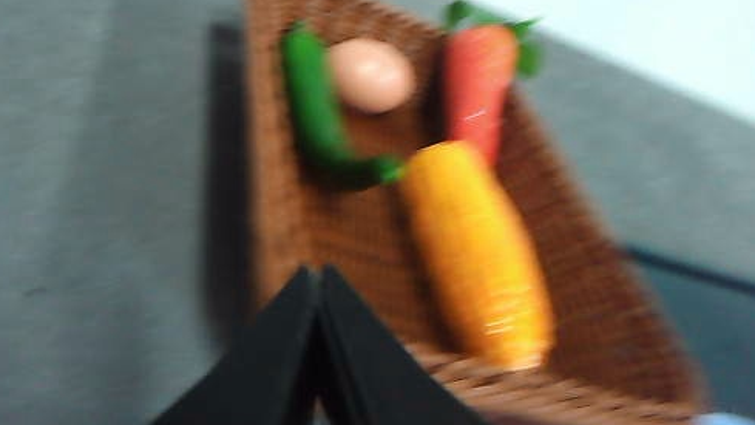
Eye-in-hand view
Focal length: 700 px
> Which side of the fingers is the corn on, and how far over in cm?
7.1 cm right.
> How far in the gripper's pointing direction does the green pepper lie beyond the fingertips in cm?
23.2 cm more.
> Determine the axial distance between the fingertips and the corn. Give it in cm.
18.4 cm in the pointing direction.
